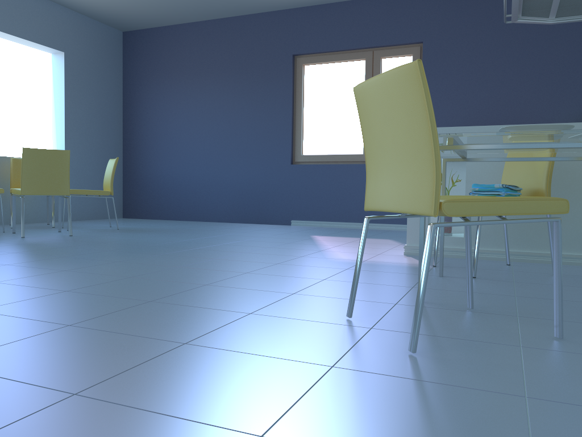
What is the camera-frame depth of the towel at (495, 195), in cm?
255.5
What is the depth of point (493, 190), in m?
2.54
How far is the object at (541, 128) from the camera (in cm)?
171.1
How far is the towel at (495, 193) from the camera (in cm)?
254.9
